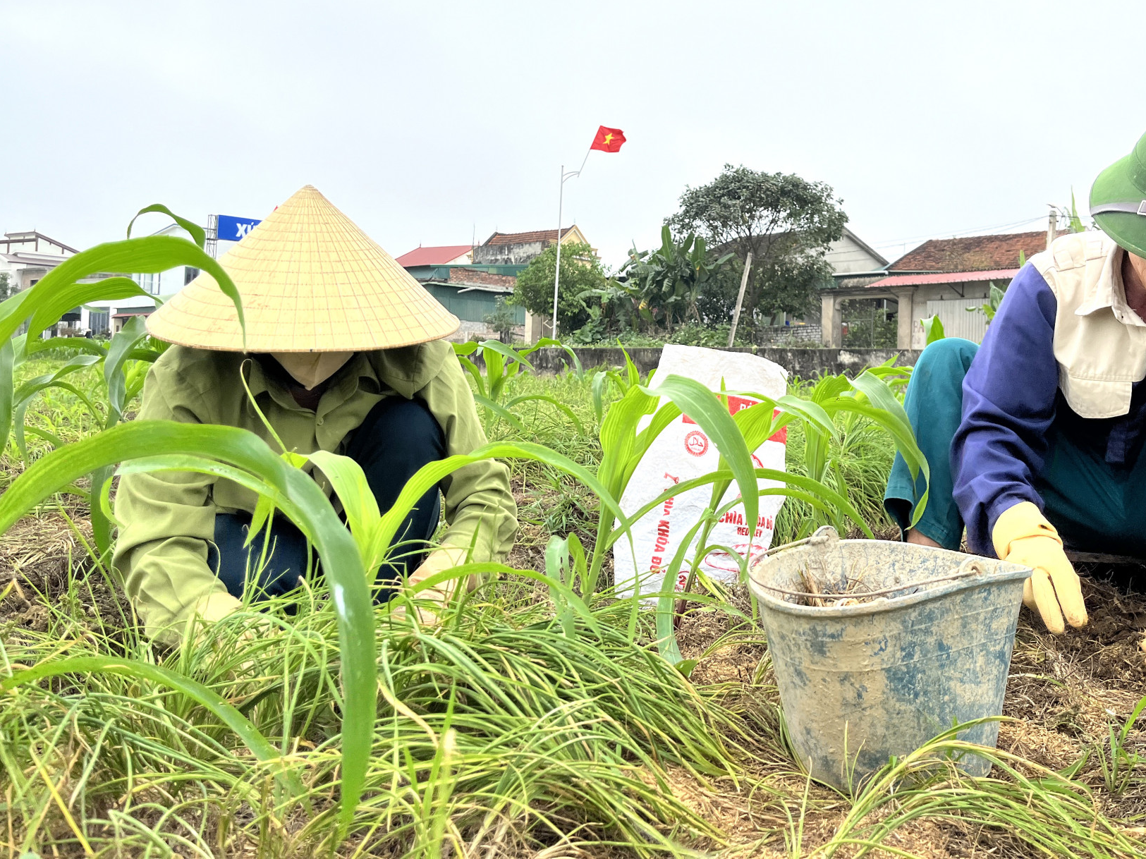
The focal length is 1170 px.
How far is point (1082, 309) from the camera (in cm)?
176.0
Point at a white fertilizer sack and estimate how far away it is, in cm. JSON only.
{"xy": [694, 462], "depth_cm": 209.0}
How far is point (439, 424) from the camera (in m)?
1.86
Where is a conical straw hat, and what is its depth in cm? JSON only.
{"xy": [306, 289], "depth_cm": 166.1}
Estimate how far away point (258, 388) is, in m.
1.75
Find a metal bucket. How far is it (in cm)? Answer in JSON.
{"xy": [887, 650], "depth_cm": 127.8}
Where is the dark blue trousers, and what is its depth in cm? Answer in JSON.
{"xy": [386, 475], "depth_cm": 182.4}
